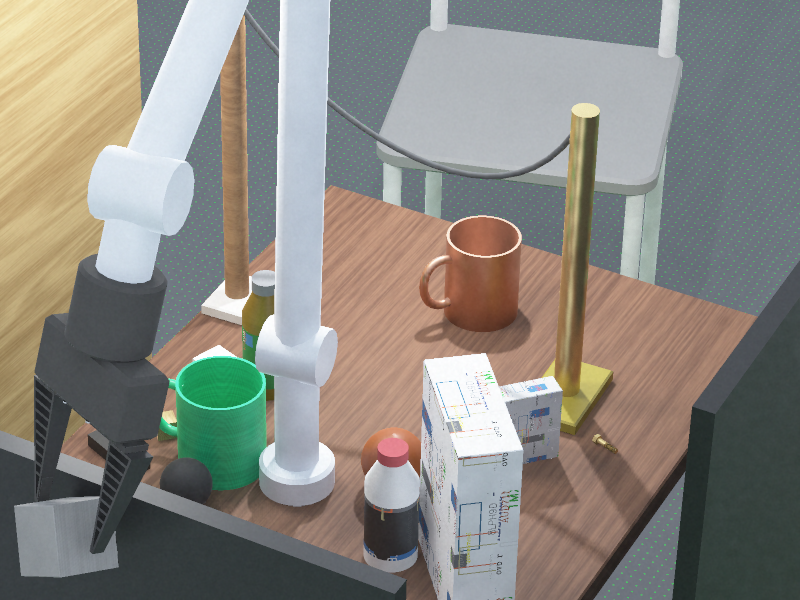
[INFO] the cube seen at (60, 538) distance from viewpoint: 2.19m
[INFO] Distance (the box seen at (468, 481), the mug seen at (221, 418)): 0.34m
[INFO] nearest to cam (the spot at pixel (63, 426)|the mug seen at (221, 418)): the spot at pixel (63, 426)
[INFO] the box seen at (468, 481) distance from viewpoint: 2.47m
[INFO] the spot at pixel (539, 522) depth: 2.73m
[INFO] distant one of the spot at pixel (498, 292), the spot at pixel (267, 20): the spot at pixel (267, 20)
